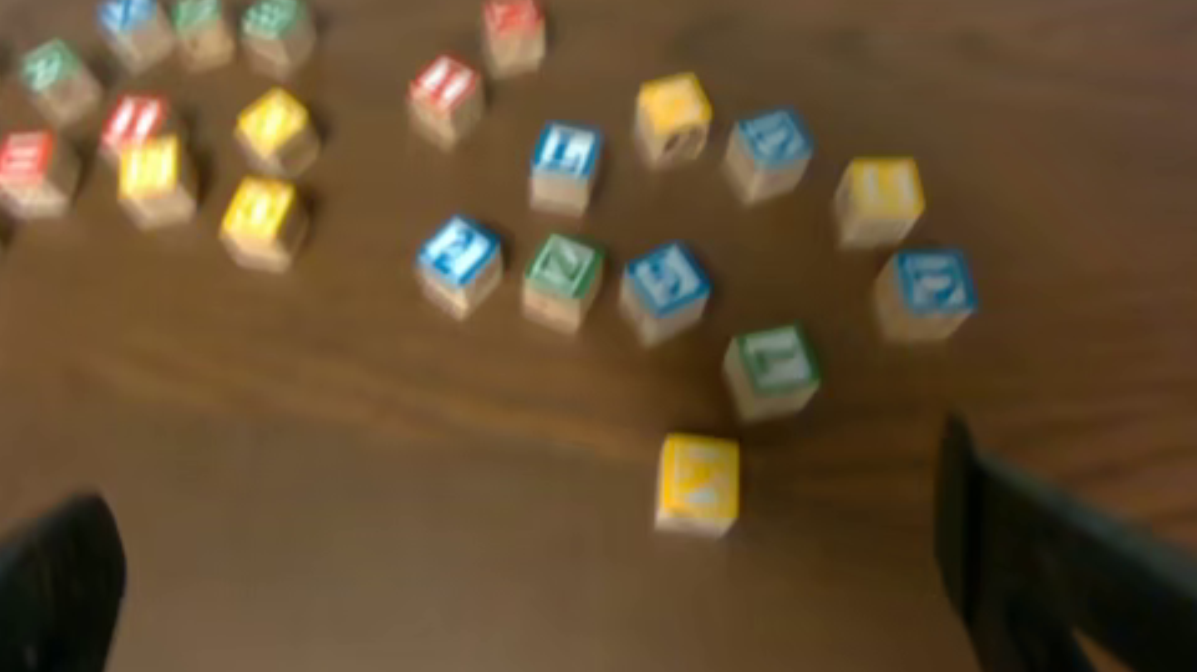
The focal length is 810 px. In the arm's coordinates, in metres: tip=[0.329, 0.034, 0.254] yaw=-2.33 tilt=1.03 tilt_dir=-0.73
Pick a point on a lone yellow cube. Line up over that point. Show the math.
Lone yellow cube: pixel (698, 484)
Where the gripper would land: below the image
Offset right in the image ≈ 0.063 m
Offset up in the image ≈ 0.079 m
Image right, in the arm's axes = (cos(yaw), sin(yaw)) = (cos(-2.33), sin(-2.33)) = (-0.688, -0.725)
Image up, in the arm's axes = (-sin(yaw), cos(yaw)) = (0.725, -0.688)
Move = offset right · image right + offset up · image up = 0.063 · (-0.688, -0.725) + 0.079 · (0.725, -0.688) = (0.014, -0.100) m
New position = tip + move = (0.329, 0.034) + (0.014, -0.100) = (0.343, -0.066) m
Distance to move = √(0.014² + (-0.100)²) = 0.101 m
Already lined up (within 0.02 m)? 0.101 ≥ 0.02, so no
